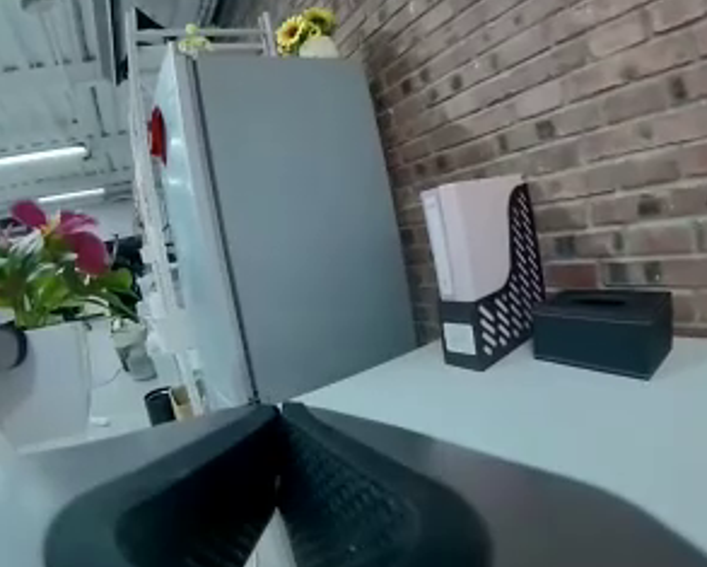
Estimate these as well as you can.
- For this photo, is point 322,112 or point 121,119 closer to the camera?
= point 322,112
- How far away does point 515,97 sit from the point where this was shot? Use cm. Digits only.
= 70
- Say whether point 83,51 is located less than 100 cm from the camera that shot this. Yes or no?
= No
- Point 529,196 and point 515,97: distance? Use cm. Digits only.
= 21
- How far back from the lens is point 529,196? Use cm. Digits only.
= 75
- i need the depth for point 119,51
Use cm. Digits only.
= 198
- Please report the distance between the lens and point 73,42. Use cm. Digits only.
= 201
